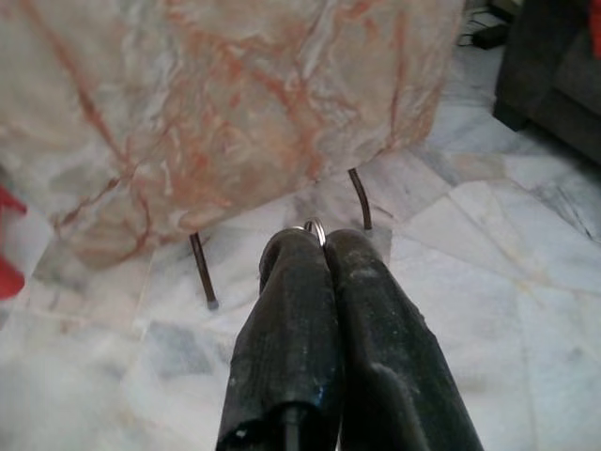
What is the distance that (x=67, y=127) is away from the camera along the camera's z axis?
547 millimetres

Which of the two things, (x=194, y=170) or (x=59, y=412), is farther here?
(x=59, y=412)

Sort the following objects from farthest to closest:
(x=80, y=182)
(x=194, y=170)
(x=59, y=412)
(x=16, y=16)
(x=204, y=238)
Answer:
(x=204, y=238)
(x=59, y=412)
(x=194, y=170)
(x=80, y=182)
(x=16, y=16)

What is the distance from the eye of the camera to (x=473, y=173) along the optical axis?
1.18 metres

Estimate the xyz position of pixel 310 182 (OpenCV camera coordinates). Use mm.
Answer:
(30, -83, 860)

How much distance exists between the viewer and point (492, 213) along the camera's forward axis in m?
1.07

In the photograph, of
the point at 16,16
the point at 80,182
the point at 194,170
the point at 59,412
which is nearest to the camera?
the point at 16,16

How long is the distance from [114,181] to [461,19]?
746 millimetres

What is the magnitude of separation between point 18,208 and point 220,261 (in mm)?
669

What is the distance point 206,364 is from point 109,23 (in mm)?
666

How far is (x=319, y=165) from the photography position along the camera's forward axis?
843mm

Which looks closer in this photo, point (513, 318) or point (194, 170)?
point (194, 170)

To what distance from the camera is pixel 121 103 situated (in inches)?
22.12

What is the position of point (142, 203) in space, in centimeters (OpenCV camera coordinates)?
(-27.7, -2.9, 68.5)

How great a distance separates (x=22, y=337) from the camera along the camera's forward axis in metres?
0.90

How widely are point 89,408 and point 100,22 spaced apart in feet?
2.43

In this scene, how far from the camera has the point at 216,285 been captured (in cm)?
95.3

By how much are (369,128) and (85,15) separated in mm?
563

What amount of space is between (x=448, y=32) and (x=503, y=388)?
0.75 m

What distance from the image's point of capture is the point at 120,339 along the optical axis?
88.1 centimetres

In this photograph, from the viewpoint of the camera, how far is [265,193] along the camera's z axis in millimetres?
813

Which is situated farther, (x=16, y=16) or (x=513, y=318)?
(x=513, y=318)

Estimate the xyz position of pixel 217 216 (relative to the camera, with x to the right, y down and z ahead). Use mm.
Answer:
(-165, -6, 790)
